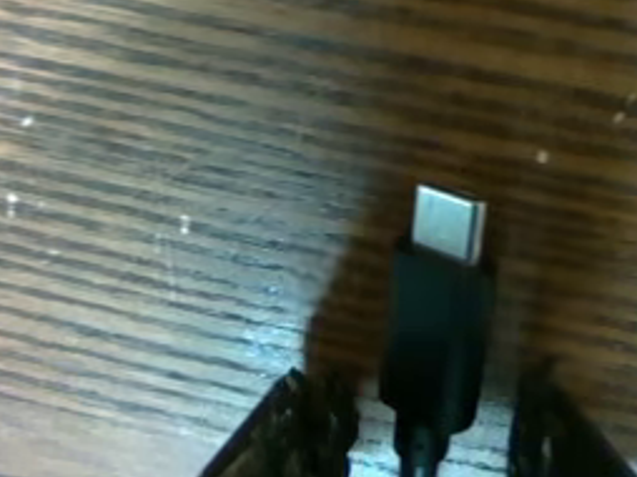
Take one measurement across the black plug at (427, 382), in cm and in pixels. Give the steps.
Real span ~ 1.2 cm
Edge pixels: (379, 377), (479, 389)
Span in the image = sqrt((479 - 379)**2 + (389 - 377)**2) = 101 px
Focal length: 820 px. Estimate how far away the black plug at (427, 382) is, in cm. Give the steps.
Distance = focal length * real span / span in the image = 820 * 1.2 / 101 = 9.7 cm
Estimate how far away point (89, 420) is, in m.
0.106
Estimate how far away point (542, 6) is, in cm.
8.4
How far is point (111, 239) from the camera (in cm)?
9.8
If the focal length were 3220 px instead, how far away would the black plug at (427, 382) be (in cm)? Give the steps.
Distance = focal length * real span / span in the image = 3220 * 1.2 / 101 = 38.3 cm
